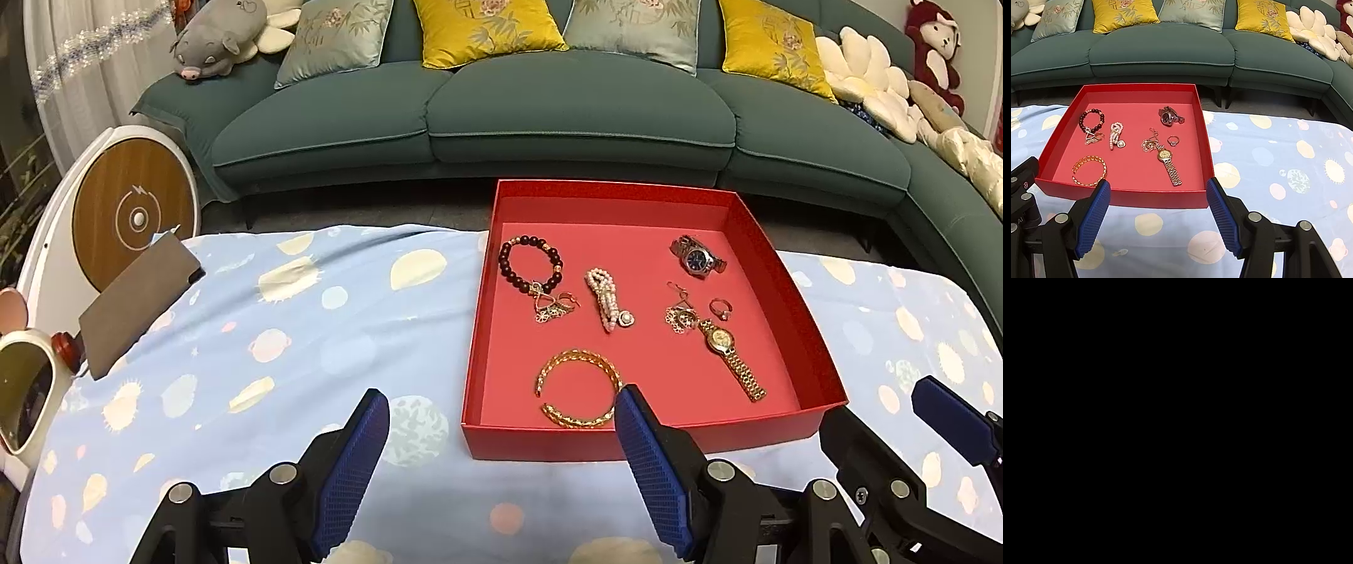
How far back from the lens is the shallow red cardboard tray seen at (1124, 198)? Answer in inches.
Answer:
Around 8.2 in
How far back from the lens is the dark teal sofa seen at (1157, 53)? Answer in inches.
Answer:
Around 30.1 in
How far back from the lens is the spot at pixel (1098, 242)? Answer in inches.
Answer:
Around 7.3 in
